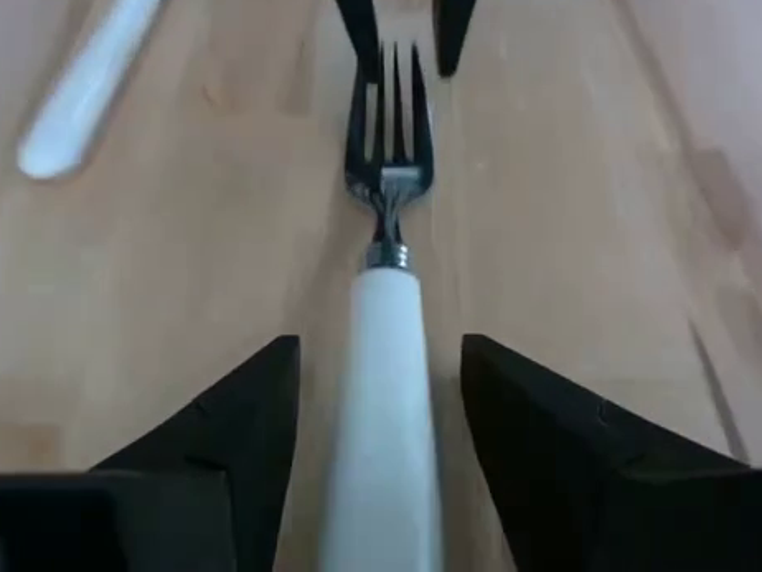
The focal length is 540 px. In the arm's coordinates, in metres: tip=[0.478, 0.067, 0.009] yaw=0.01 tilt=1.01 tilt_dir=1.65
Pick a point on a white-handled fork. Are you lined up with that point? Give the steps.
White-handled fork: pixel (383, 358)
Going straight down, the gripper lands at: (392, 360)
Gap right in the picture ≈ -0.002 m
Gap up in the picture ≈ -0.006 m
Picture right, in the arm's axes = (cos(yaw), sin(yaw)) = (cos(0.01), sin(0.01)) = (1.000, 0.010)
Picture up, in the arm's axes = (-sin(yaw), cos(yaw)) = (-0.010, 1.000)
Move = gap right * picture right + gap up * picture up = -0.002 * (1.000, 0.010) + (-0.006) * (-0.010, 1.000) = (-0.002, -0.006) m
Target = tip + move = (0.478, 0.067) + (-0.002, -0.006) = (0.476, 0.061) m
Length of the move = sqrt((-0.002)^2 + (-0.006)^2) = 0.006 m
Lined up (within 0.02 m)? 0.006 < 0.02, so yes
